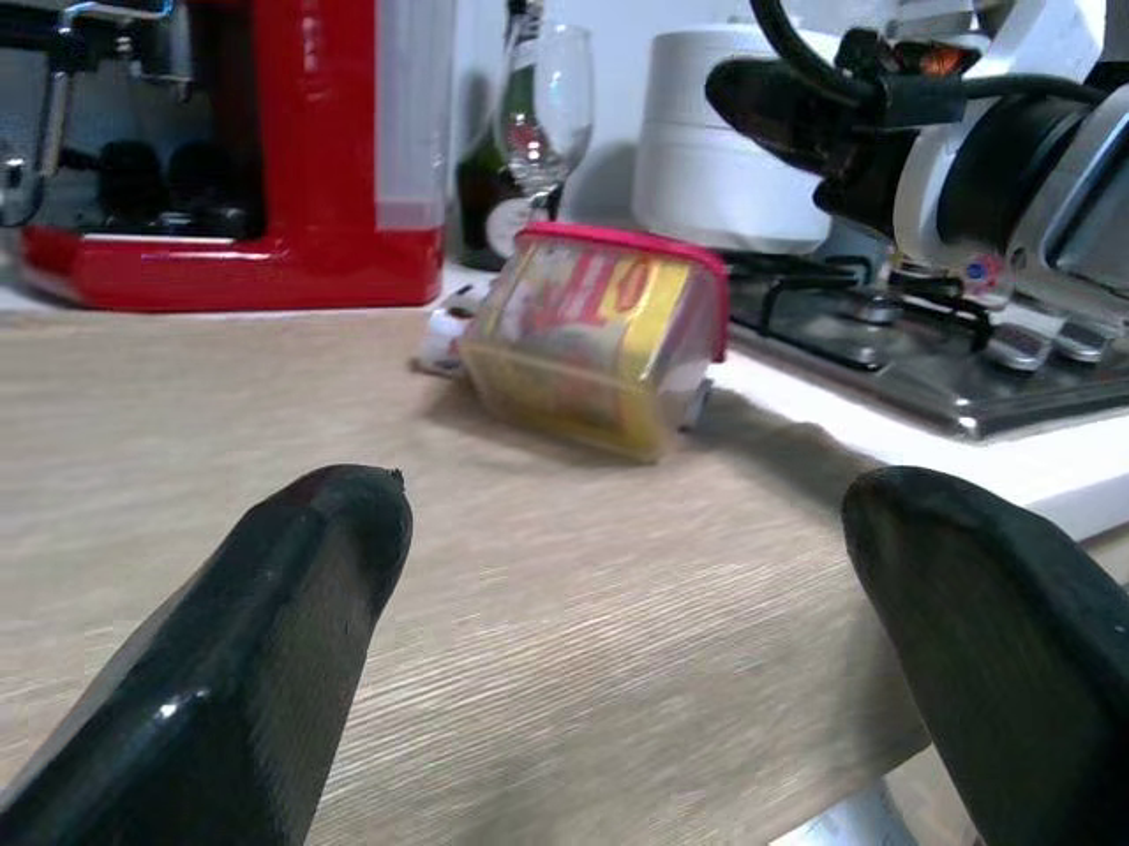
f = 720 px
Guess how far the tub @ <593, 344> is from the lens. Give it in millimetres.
approximately 261 mm
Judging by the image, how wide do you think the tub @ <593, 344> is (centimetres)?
approximately 9.6 cm
